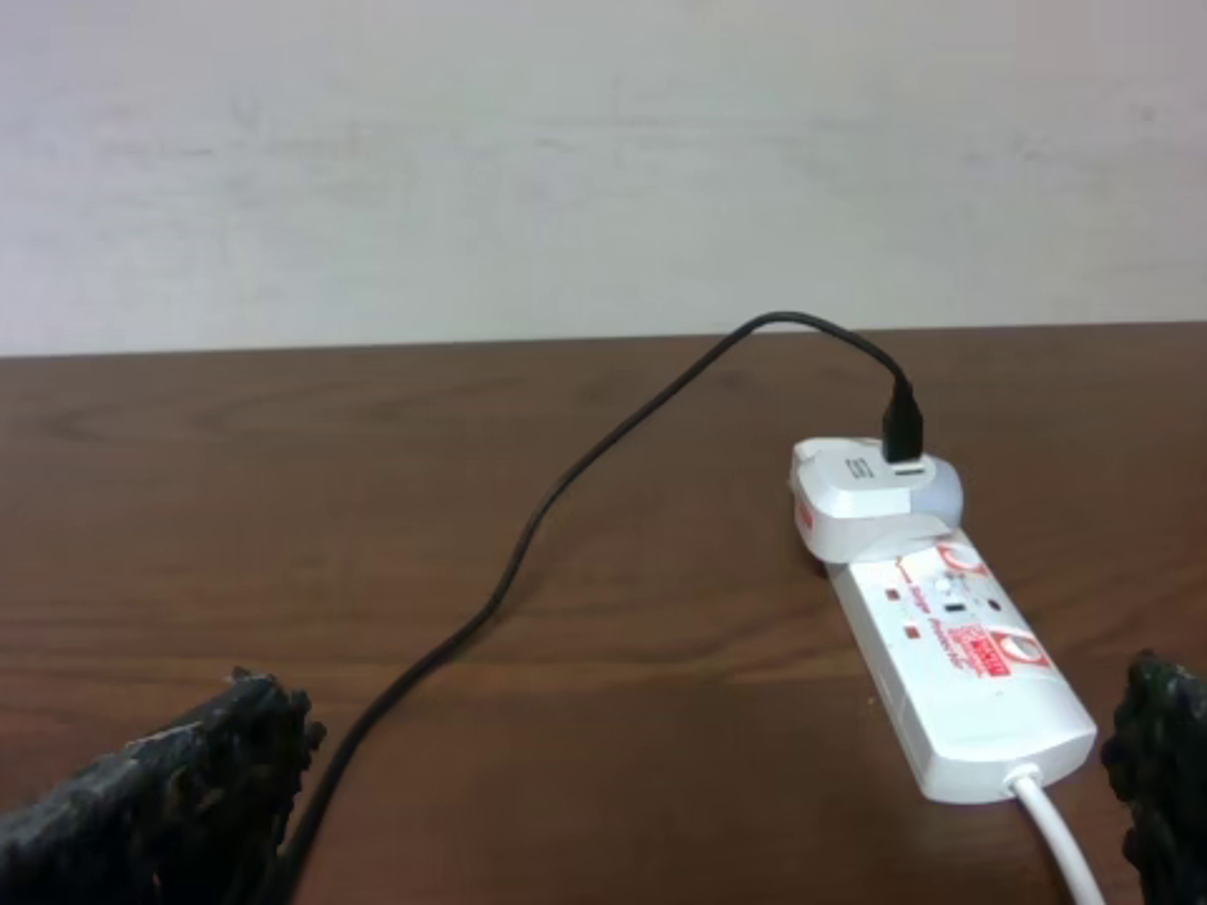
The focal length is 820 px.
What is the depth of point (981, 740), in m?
0.276
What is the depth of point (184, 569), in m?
0.391
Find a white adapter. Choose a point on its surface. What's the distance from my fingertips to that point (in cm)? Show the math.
Where the fingertips would meet: at (685, 748), depth ≈ 9.5 cm
White adapter: at (981, 705), depth ≈ 28.8 cm
Forward = object depth - fingertip depth = 28.8 - 9.5 = 19.3 cm
Right of the fingertips ≈ 10.5 cm
Down from the fingertips ≈ 5.6 cm
Distance = √(forward² + right² + down²) = √(19.3² + 10.5² + 5.6²) = 22.7 cm
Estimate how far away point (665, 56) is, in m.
0.535
